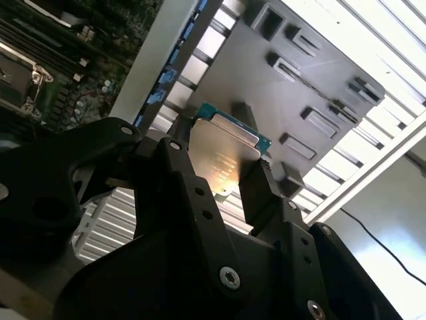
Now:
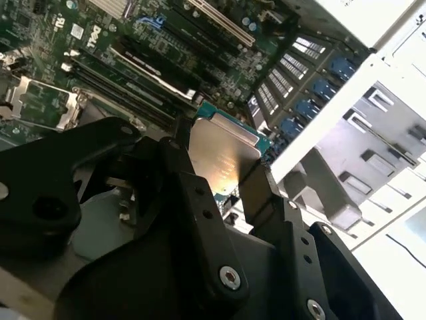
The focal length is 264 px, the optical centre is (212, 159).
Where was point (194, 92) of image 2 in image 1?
[74, 19]
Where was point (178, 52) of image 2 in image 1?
out of view
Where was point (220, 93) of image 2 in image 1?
[128, 35]
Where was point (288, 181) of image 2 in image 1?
hidden
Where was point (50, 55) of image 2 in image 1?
out of view
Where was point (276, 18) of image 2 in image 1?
out of view
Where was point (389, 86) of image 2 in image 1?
[322, 31]
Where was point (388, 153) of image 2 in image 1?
[329, 111]
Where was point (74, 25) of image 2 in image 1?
out of view
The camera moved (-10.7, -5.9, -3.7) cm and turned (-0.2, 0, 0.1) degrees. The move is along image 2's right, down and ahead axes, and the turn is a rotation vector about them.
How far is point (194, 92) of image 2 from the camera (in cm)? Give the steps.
In image 1: (74, 19)
Lens distortion: small
Corrected for the turn = (74, 19) rotated by (0.2, 0, -0.1) degrees = (73, 18)
Shift in x = 73 − 194 = -121 px
Pixels from centre = 73 − 212 = -139 px
Depth = (focal length × move right − pixels from centre × move ahead) ÷ shift = (264 × (-10.7) − (-139) × (-3.7)) ÷ (-121) = (-2824.8 − 514.3) ÷ (-121) = -3339.1 ÷ (-121) = 27.6 cm
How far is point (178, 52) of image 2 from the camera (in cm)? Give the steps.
In image 1: out of view, so can't triangulate
Estimated depth ≈ 31.1 cm
